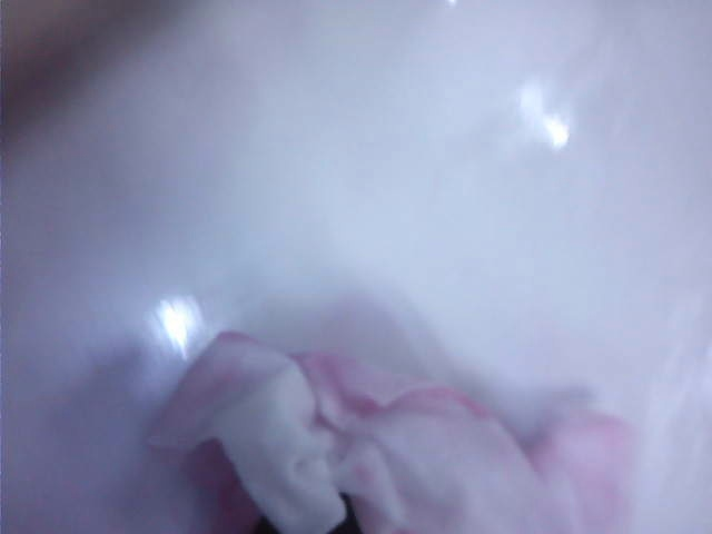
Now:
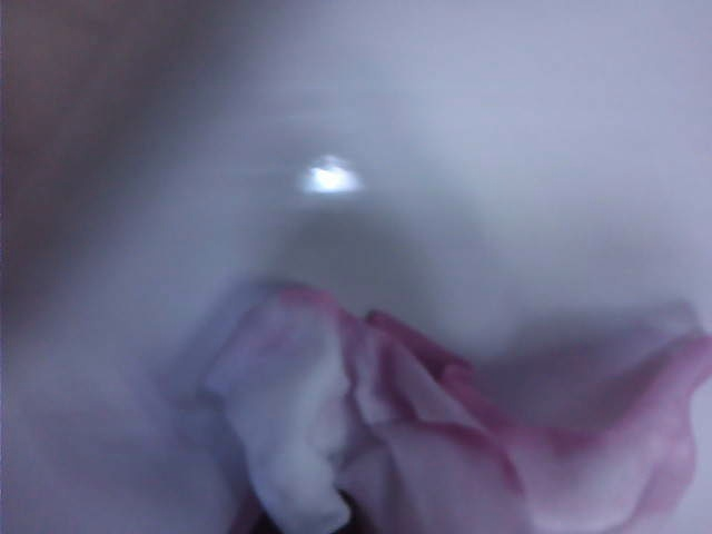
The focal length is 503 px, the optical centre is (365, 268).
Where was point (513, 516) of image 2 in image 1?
out of view
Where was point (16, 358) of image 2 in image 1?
out of view
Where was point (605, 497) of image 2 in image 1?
out of view
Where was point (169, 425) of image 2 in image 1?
out of view
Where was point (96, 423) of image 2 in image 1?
out of view
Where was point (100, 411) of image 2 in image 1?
out of view
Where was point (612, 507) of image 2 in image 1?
out of view
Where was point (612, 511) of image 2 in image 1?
out of view
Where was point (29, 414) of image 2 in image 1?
out of view
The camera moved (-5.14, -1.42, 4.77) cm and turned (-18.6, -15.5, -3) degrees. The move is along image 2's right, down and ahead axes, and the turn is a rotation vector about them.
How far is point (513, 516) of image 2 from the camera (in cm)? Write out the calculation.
Match in image 1: out of view, so can't triangulate
Depth by eye: about 10.2 cm
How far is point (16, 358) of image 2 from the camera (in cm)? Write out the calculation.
Match in image 1: out of view, so can't triangulate
Depth by eye: about 9.9 cm
